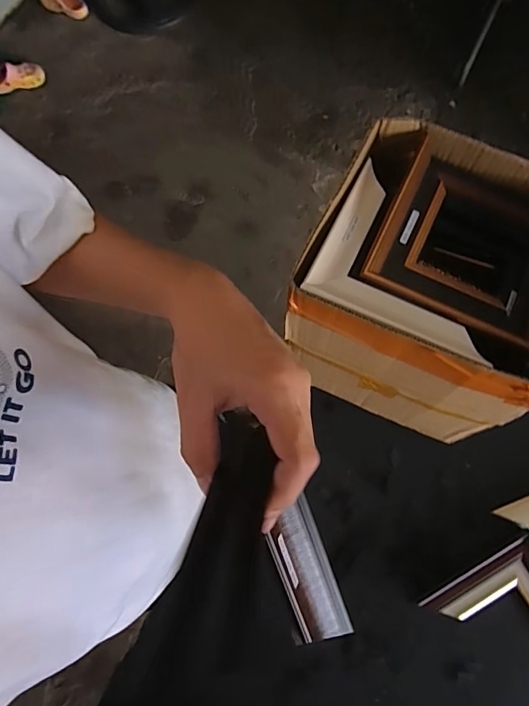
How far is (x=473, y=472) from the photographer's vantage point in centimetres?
63.1

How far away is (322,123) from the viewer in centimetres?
175.4

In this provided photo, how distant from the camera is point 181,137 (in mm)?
1808

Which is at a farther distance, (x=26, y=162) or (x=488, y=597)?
(x=488, y=597)

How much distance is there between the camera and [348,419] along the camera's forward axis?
2.194 feet

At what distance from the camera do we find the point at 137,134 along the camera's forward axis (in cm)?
185.0

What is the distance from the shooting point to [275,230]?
1662 mm

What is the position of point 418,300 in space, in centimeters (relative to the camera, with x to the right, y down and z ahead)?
(16.0, -5.3, 44.1)

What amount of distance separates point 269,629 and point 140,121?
6.276 feet

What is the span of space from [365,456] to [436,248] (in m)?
0.32

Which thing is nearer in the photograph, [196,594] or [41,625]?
[41,625]

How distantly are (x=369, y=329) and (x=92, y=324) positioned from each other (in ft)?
1.13

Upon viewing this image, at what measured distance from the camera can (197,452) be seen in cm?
24.9

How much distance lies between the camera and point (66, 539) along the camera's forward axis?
314 millimetres

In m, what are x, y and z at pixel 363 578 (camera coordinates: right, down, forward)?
(0.141, 0.316, 0.589)

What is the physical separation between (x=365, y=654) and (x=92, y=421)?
497 mm

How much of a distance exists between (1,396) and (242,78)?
197.8 centimetres

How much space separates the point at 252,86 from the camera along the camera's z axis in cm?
182.6

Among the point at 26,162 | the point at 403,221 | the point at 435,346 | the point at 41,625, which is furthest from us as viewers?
the point at 403,221

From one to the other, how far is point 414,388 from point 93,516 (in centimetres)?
35.8

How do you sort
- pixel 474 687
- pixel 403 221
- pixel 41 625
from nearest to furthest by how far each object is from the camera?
pixel 41 625 < pixel 403 221 < pixel 474 687

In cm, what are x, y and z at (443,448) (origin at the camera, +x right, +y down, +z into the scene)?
(27.6, 14.7, 64.5)
